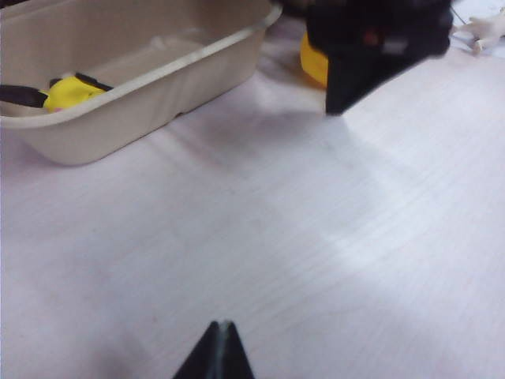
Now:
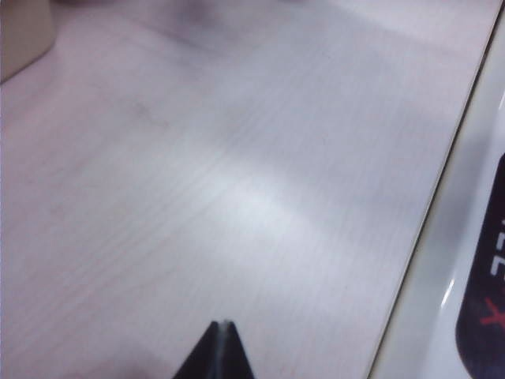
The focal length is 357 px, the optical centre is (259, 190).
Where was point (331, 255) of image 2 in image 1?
out of view
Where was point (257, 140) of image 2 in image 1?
[440, 200]
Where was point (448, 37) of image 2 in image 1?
out of view
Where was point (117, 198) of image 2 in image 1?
[307, 225]
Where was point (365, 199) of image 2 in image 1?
out of view
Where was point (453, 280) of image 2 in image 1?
out of view
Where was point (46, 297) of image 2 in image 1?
[247, 300]
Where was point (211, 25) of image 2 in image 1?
[394, 80]
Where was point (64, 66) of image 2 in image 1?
[262, 95]
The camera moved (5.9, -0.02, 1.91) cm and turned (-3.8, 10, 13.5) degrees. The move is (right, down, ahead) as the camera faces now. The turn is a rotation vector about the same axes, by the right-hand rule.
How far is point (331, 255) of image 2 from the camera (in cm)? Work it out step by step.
Same point in image 1: out of view, so can't triangulate
Depth ≈ 14.9 cm
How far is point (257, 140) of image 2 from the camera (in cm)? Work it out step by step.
Same point in image 1: (440, 200)
Lens distortion: small
With the camera's turn undone = (440, 200) rotated by (3.8, -10, -13.5) degrees = (363, 144)
Parallax in x = 363 − 257 = 106 px
Pixels from centre = 363 − 259 = 104 px
Depth = (focal length × move right − pixels from centre × move ahead) ÷ parallax = (357 × 5.9 − 104 × 1.91) ÷ 106 = (2106.3 − 198.64) ÷ 106 = 1907.66 ÷ 106 = 18.0 cm
